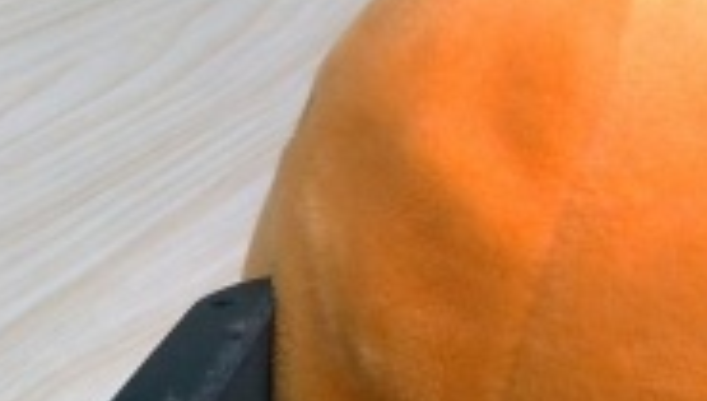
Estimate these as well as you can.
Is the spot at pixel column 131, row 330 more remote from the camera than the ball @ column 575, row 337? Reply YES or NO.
YES
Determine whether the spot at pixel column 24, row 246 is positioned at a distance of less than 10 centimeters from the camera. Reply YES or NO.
NO
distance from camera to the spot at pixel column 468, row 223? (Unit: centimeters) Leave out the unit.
8
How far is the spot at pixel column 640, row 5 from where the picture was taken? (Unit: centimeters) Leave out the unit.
8
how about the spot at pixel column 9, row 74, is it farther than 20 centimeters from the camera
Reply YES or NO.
YES
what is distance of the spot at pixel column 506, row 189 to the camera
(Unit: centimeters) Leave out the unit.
8
